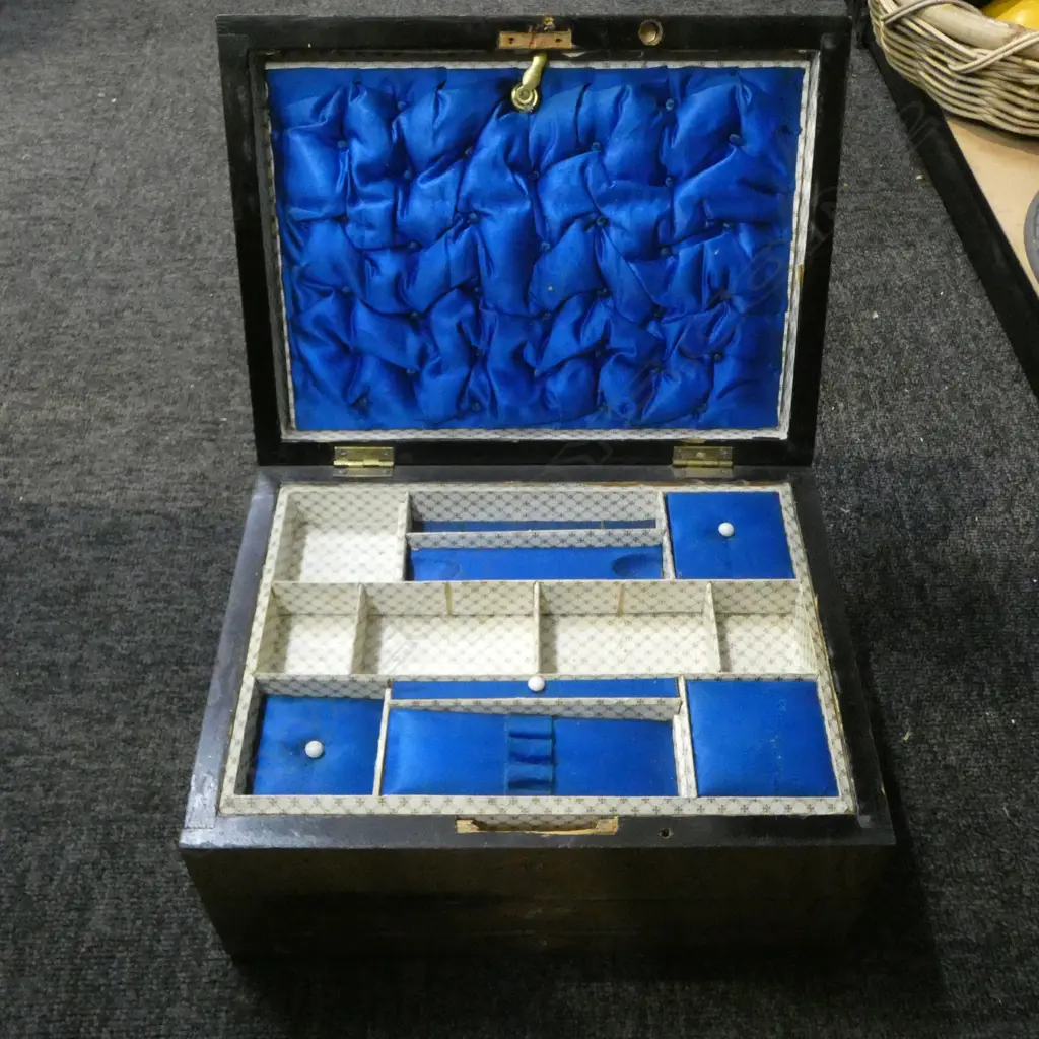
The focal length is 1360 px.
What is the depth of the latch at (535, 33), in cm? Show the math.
Edge pixels: (497, 35), (572, 33)
Actual span ≈ 3.5 cm
Apparent span = √((572 - 497)² + (35 - 33)²) = 75 px
Depth = focal length × actual span / apparent span = 1360 × 3.5 / 75 = 63.5 cm
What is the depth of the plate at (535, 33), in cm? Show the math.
Edge pixels: (498, 35), (572, 35)
Actual span ≈ 3.5 cm
Apparent span = 572 - 498 = 74 px
Depth = focal length × actual span / apparent span = 1360 × 3.5 / 74 = 64.3 cm
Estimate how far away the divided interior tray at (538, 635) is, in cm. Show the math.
Edge pixels: (243, 662), (830, 662)
Actual span ≈ 28.7 cm
Apparent span = 830 - 243 = 587 px
Depth = focal length × actual span / apparent span = 1360 × 28.7 / 587 = 66.5 cm
